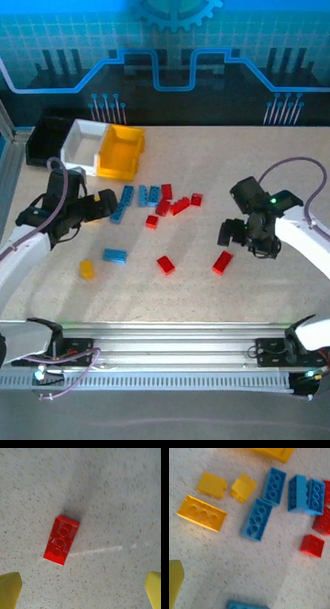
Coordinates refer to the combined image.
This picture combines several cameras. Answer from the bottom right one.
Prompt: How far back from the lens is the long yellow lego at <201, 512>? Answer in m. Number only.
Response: 0.225

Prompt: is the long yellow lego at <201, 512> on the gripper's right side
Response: no

